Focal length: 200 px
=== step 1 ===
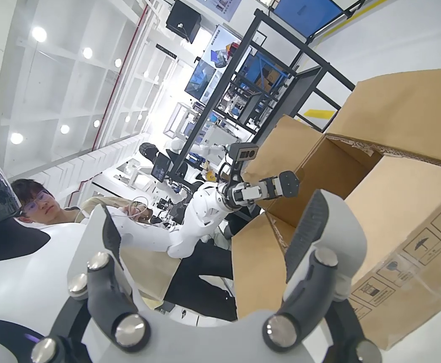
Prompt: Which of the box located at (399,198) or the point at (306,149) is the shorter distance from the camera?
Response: box located at (399,198)

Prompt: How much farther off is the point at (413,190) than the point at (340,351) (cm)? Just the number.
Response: 15.8

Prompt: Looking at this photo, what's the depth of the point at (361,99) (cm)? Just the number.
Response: 37.5

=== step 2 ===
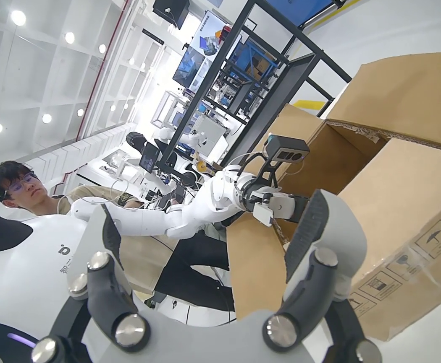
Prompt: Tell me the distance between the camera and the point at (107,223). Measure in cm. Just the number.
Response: 9.9

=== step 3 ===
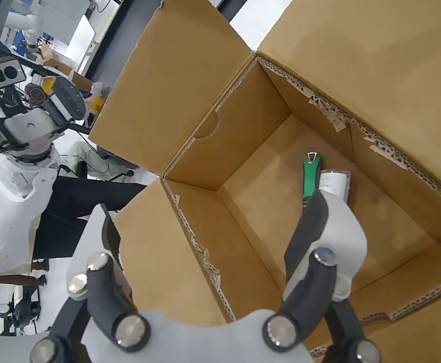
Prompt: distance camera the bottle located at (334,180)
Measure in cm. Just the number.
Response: 28.9

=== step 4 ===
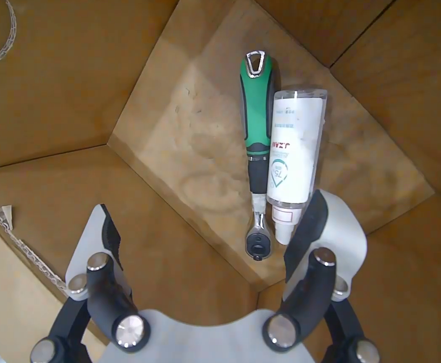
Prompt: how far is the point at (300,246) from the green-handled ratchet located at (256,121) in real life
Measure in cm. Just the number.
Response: 12.4

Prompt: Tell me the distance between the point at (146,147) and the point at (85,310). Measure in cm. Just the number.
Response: 20.1

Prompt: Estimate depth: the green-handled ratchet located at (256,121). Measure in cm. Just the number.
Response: 18.1

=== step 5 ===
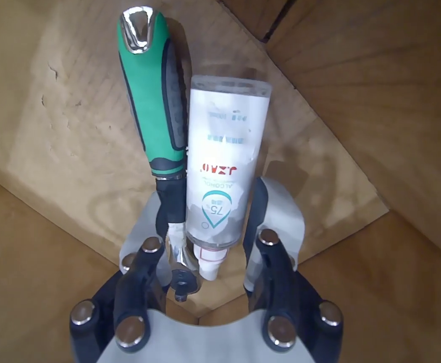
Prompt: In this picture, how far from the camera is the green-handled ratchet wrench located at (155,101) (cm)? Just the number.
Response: 10.5

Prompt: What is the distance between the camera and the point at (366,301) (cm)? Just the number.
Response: 12.3

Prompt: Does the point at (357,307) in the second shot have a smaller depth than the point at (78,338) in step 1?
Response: No

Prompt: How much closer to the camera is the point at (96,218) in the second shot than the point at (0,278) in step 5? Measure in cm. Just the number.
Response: 3.7

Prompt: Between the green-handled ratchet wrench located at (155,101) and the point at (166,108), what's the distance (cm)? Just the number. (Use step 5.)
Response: 0.7

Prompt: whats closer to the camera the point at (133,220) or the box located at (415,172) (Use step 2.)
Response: box located at (415,172)

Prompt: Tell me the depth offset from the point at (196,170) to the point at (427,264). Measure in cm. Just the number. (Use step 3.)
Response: -18.2

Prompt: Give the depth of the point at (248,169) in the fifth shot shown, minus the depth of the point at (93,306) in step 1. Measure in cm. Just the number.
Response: 4.4

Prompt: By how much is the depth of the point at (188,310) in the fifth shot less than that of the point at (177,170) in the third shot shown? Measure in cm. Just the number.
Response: 12.8

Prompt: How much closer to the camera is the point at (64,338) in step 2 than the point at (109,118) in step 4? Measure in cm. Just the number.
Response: 17.2

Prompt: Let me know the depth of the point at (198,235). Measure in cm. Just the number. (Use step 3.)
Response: 29.8

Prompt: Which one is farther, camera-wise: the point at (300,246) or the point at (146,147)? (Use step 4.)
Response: point at (146,147)

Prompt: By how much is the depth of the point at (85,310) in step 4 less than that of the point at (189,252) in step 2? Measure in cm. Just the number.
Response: 94.2

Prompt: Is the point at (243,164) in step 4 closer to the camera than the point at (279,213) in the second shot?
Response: Yes

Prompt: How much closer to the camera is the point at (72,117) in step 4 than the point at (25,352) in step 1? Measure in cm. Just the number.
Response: 8.9

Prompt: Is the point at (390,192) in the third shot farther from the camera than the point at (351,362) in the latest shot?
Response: Yes

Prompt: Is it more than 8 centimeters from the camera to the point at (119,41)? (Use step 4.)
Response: Yes

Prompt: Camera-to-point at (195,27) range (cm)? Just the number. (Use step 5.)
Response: 11.0

